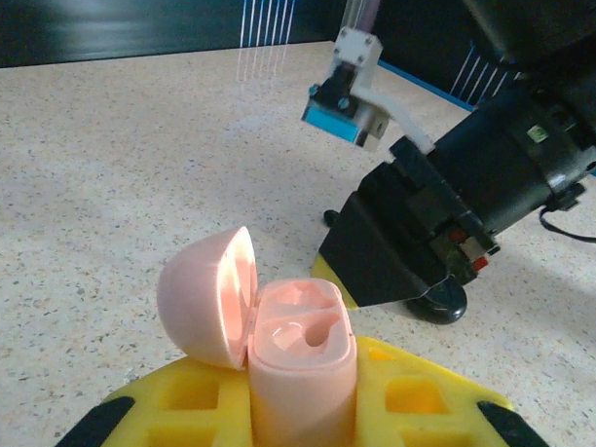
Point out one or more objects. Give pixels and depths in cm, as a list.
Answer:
- round lid [204, 296]: 6.2 cm
- pink charging case [301, 361]: 6.4 cm

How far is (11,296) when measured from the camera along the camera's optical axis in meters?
0.231

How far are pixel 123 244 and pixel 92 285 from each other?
0.132ft

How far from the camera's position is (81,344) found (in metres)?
0.219

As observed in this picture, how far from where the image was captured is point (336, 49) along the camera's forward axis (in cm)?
19.3

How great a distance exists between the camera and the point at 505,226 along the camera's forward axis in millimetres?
180

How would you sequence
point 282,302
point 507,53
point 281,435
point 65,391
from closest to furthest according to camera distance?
point 281,435
point 282,302
point 507,53
point 65,391

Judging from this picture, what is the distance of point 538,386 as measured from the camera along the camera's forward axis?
26.3 cm

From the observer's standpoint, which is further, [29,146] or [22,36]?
[22,36]

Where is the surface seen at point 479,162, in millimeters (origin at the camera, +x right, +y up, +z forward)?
(82, 28, 169)

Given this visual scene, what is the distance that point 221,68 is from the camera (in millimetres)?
561

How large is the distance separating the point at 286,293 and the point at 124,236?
0.233m

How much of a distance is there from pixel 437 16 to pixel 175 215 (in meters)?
0.641

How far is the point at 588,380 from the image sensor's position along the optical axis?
275 mm

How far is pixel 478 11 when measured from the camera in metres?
0.150

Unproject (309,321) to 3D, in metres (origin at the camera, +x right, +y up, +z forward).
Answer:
(0.002, -0.020, 0.079)

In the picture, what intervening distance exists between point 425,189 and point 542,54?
70 mm

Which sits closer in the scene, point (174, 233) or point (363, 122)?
point (363, 122)
